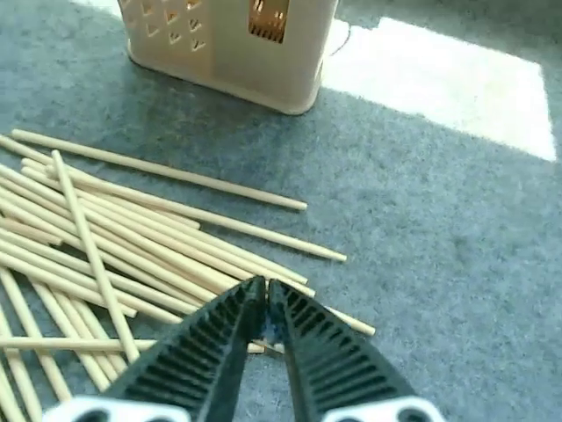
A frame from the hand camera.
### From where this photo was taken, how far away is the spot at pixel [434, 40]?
around 34.2 cm

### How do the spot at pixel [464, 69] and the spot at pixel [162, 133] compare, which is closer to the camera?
the spot at pixel [162, 133]

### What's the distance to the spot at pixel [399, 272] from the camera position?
around 25.4 cm

